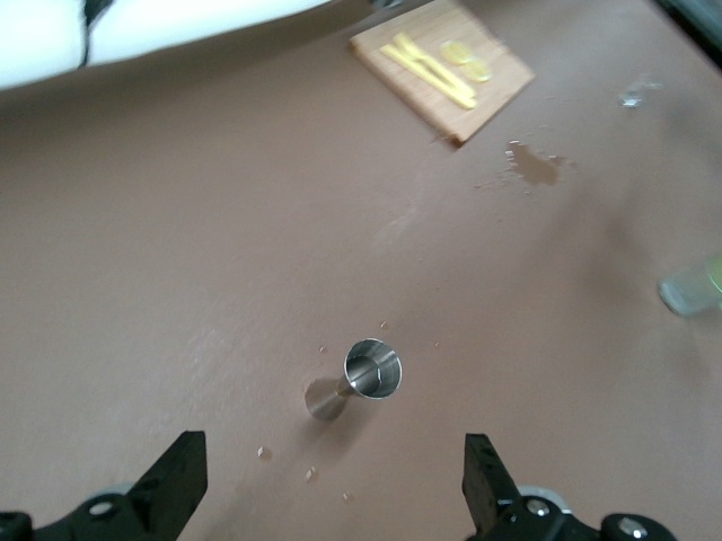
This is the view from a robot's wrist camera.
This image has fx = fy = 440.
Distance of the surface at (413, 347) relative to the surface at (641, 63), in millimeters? 1176 mm.
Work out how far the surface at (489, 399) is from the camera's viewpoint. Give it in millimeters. 505 mm.
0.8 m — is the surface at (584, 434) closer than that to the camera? Yes.
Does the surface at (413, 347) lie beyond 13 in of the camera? Yes.
